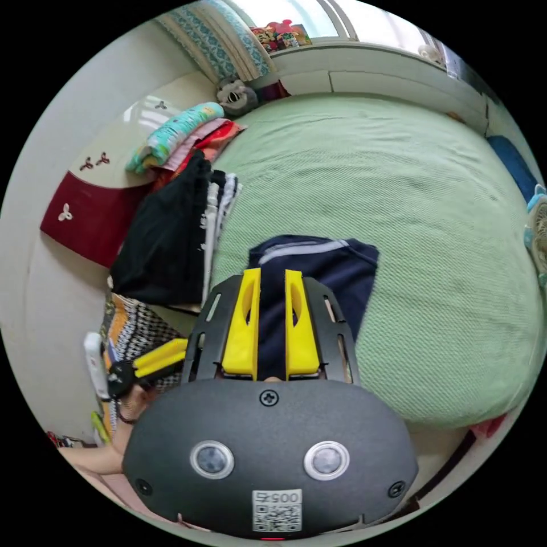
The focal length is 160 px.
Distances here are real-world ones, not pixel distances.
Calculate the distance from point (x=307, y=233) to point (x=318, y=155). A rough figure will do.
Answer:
12 inches.
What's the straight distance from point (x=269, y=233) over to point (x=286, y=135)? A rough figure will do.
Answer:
21 inches.
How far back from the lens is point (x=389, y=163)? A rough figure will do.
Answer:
12 inches.
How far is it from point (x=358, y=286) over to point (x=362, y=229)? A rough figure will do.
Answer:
5 inches.
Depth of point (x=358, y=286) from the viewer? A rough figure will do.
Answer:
11 inches.
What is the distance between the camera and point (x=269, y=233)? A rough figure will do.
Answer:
15 inches.
